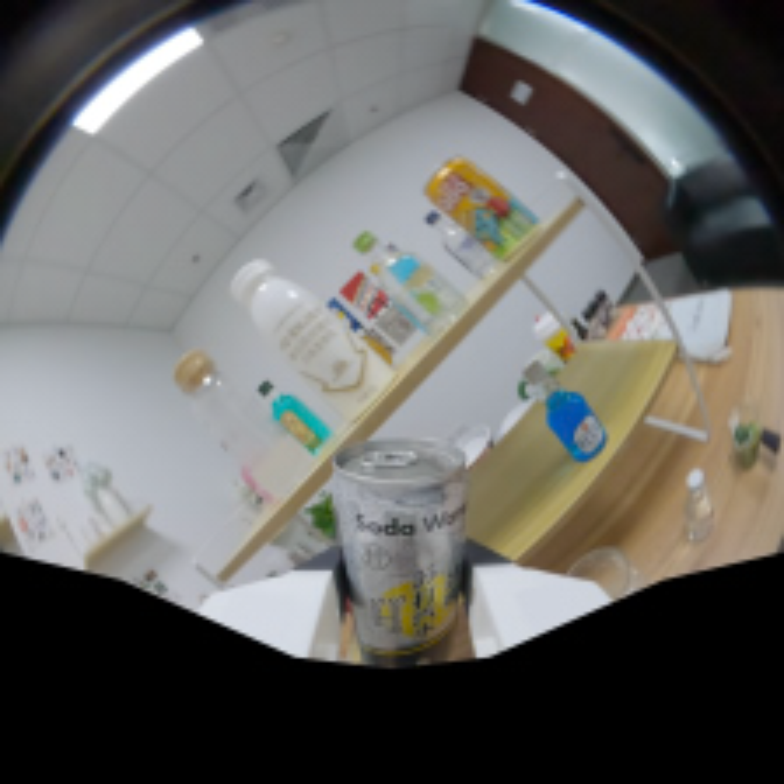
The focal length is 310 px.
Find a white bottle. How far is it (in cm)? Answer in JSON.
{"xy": [288, 320], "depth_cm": 20.2}
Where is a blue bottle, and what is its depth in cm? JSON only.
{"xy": [568, 418], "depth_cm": 21.6}
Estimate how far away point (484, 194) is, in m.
0.19
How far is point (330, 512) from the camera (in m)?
1.38
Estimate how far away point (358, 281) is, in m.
1.96
